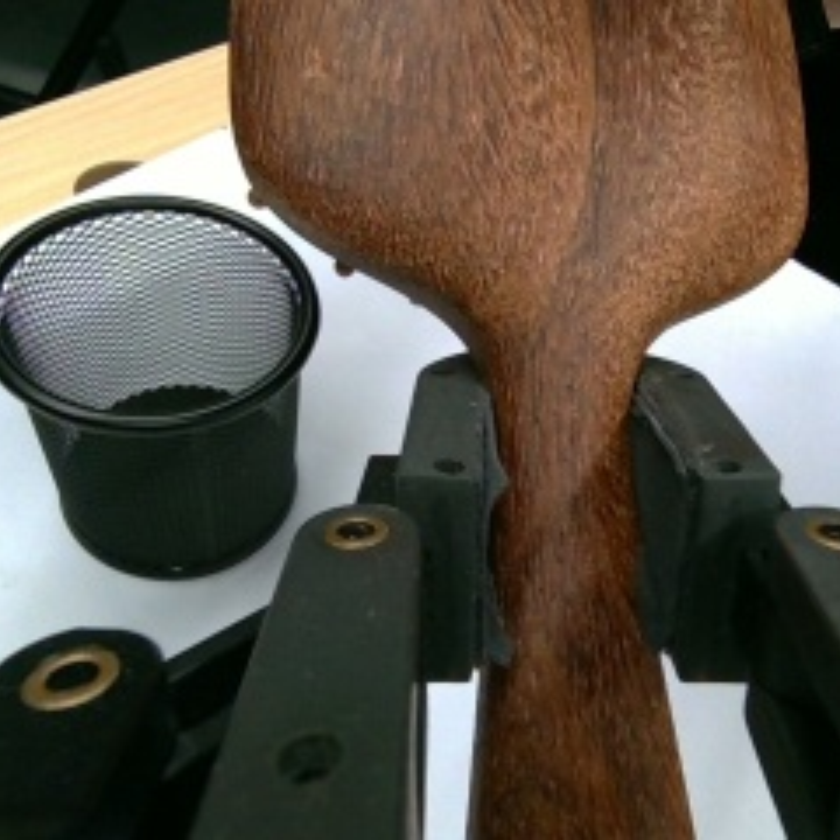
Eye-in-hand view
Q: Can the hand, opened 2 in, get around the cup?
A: no
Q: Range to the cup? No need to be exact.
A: 10 in
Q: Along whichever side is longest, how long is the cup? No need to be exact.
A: 5 in
